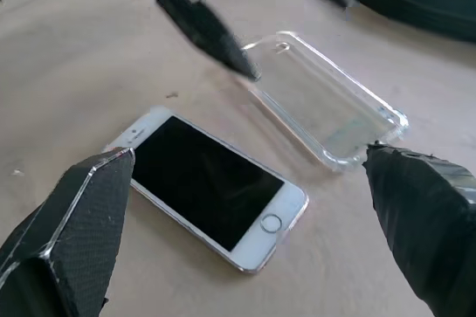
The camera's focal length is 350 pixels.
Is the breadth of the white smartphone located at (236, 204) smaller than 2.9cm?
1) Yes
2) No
2)
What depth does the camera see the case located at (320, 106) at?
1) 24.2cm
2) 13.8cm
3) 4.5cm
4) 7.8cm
1)
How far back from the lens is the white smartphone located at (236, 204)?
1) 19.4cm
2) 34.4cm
1)
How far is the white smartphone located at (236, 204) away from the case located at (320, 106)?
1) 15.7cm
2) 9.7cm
2)
